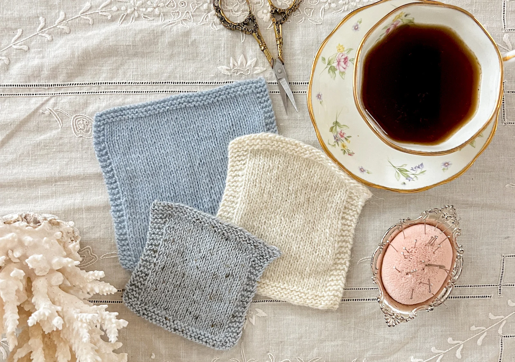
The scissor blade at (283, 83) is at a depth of 390 millimeters.
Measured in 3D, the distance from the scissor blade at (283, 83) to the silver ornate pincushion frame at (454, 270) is 182 millimeters.
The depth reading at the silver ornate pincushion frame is 370 millimeters.
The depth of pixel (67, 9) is 393 millimeters.
